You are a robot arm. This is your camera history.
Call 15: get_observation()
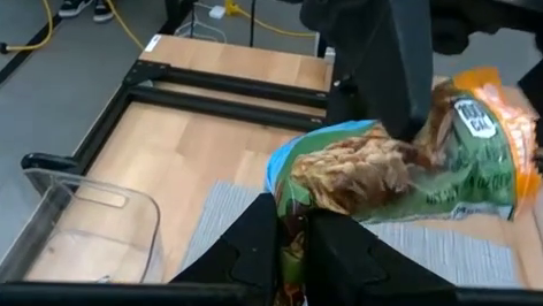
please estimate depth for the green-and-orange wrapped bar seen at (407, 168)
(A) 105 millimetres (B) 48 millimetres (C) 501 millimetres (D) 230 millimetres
A
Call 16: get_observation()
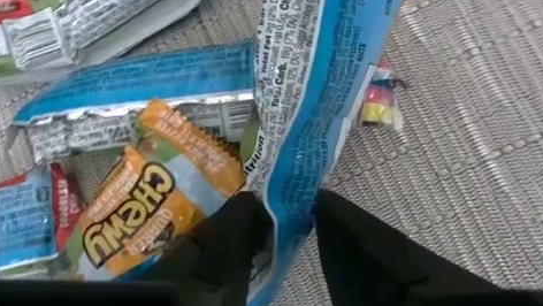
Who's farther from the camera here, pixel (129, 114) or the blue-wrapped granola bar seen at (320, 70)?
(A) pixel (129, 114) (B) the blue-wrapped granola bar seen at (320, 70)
A
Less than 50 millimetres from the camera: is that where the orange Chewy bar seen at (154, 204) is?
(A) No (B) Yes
A
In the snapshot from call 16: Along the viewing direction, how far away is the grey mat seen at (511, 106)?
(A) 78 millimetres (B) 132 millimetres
B
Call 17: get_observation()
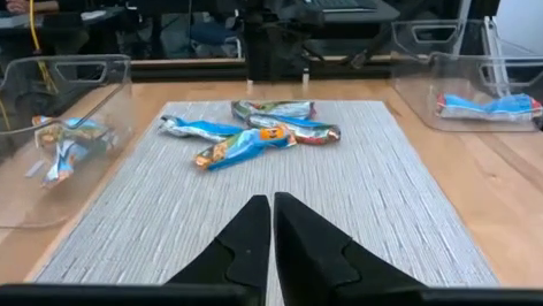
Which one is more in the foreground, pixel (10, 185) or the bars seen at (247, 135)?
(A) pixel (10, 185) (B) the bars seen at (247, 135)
A
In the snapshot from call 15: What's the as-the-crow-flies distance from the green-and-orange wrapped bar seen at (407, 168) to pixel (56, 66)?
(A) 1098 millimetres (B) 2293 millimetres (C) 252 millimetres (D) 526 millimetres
B
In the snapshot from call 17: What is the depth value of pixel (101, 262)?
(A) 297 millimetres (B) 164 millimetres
A
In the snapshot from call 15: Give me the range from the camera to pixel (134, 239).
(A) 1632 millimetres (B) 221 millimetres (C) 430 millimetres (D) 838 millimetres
C
